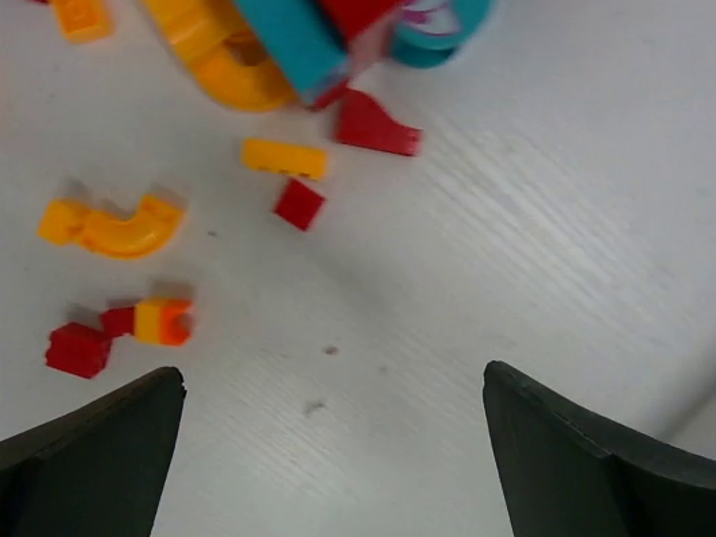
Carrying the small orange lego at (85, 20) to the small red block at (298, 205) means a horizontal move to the right in the frame.
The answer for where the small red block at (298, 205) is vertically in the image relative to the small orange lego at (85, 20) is down.
